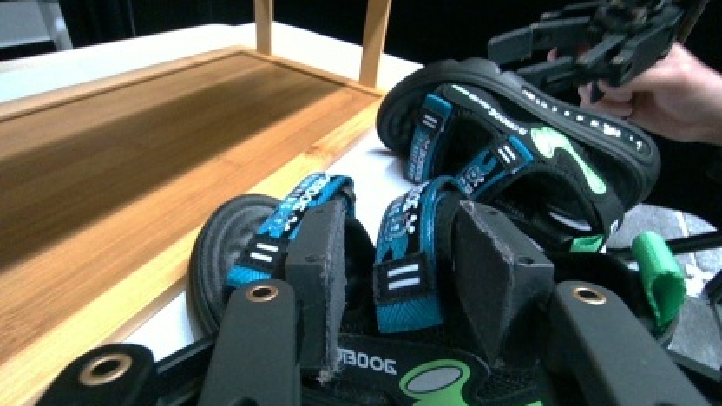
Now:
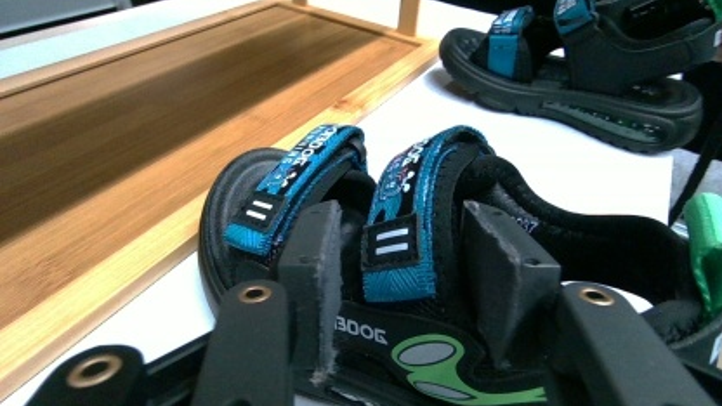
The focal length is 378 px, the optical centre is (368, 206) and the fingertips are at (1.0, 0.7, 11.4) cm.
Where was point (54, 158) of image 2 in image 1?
[11, 203]
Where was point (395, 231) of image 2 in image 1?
[405, 267]
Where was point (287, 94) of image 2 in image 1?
[258, 140]
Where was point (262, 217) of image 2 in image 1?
[268, 259]
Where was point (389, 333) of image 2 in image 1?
[399, 363]
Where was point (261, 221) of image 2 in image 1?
[267, 262]
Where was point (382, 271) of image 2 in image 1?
[396, 303]
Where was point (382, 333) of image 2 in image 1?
[392, 364]
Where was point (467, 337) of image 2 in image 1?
[474, 358]
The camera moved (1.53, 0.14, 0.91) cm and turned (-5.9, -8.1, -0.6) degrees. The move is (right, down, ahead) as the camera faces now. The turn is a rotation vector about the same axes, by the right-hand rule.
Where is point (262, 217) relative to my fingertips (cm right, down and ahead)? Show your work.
In image 1: (268, 259)
Lens distortion: small
Without the rotation = (268, 259) rotated by (5.9, 8.1, 0.6) degrees = (324, 218)
Parallax in x = 324 - 262 = 62 px
Pixels from centre = 324 - 368 = -44 px
Depth = (focal length * move right - pixels from centre * move ahead) / parallax = (378 * 1.53 - (-44) * 0.91) / 62 = (578.34 - (-40.04)) / 62 = 618.38 / 62 = 10.0 cm
Right of the camera = (x - centre x) * depth / focal length = (262 - 368) * 10.0 / 378 = -2.8 cm
Down from the camera = (y - centre y) * depth / focal length = (217 - 206) * 10.0 / 378 = 0.3 cm
From the fingertips = (right, down, depth) - fingertips = (-2.8, 0.3, 10.0) - (1.0, 0.7, 11.4) = (-3.8, -0.4, -1.4) cm
If I closed now, would that point be between the fingertips? maybe
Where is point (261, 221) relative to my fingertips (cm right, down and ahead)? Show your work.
In image 1: (267, 262)
Lens distortion: small
Without the rotation = (267, 262) rotated by (5.9, 8.1, 0.6) degrees = (323, 221)
Parallax in x = 323 - 261 = 62 px
Pixels from centre = 323 - 368 = -45 px
Depth = (focal length * move right - pixels from centre * move ahead) / parallax = (378 * 1.53 - (-45) * 0.91) / 62 = (578.34 - (-40.95)) / 62 = 619.29 / 62 = 10.0 cm
Right of the camera = (x - centre x) * depth / focal length = (261 - 368) * 10.0 / 378 = -2.8 cm
Down from the camera = (y - centre y) * depth / focal length = (221 - 206) * 10.0 / 378 = 0.4 cm
From the fingertips = (right, down, depth) - fingertips = (-2.8, 0.4, 10.0) - (1.0, 0.7, 11.4) = (-3.8, -0.3, -1.4) cm
If I closed now, would that point be between the fingertips? maybe
